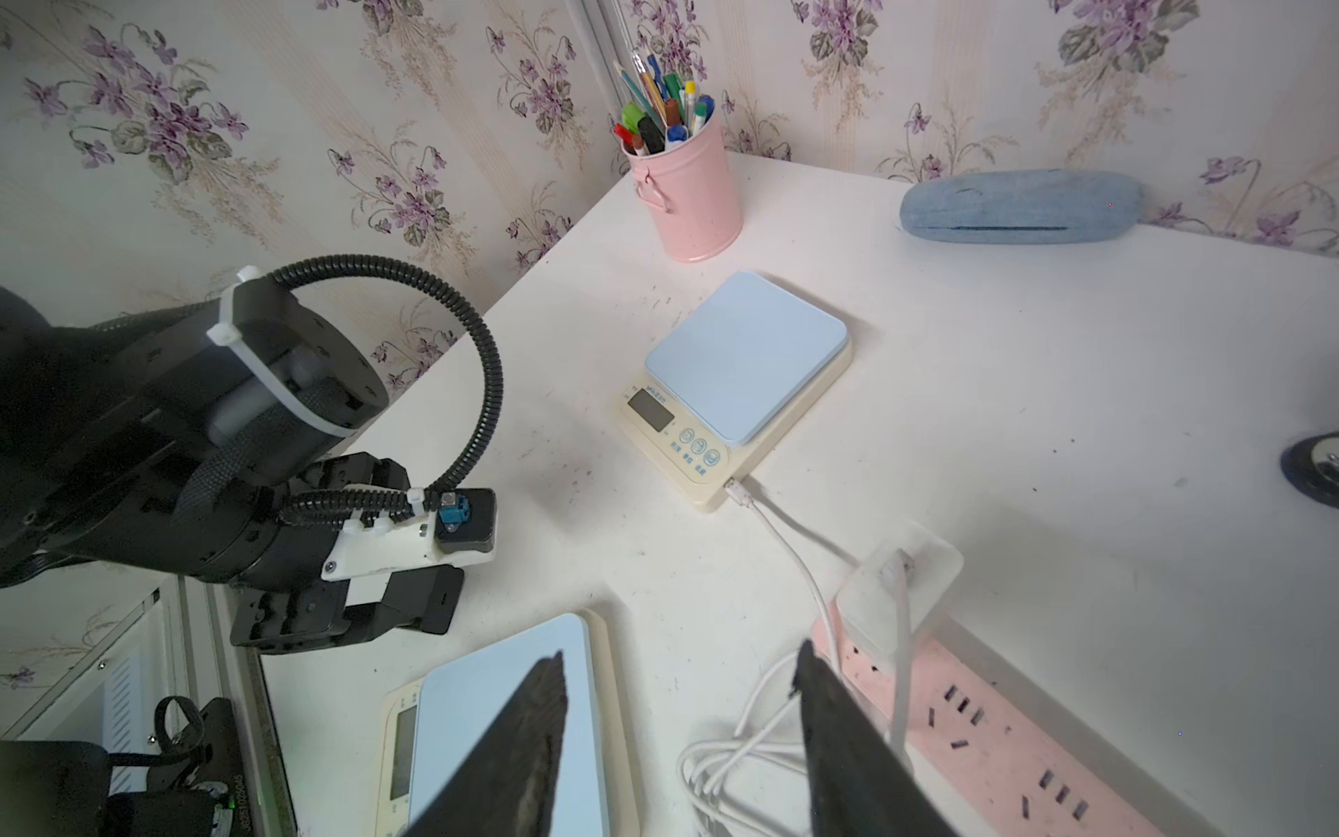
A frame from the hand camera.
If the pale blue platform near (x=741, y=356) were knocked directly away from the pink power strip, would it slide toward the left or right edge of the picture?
left
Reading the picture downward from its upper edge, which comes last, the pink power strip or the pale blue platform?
the pink power strip
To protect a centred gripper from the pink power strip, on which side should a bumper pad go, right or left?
right
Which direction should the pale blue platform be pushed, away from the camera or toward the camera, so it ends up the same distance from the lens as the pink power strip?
toward the camera
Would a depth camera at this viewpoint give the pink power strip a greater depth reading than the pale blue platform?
no
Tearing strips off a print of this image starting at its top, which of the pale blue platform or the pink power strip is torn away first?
the pale blue platform
